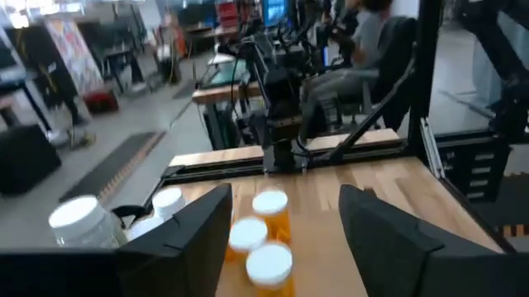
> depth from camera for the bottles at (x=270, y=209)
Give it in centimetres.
approximately 32.1 cm
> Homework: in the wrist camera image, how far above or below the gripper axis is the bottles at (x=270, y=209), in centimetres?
down 12.1 cm
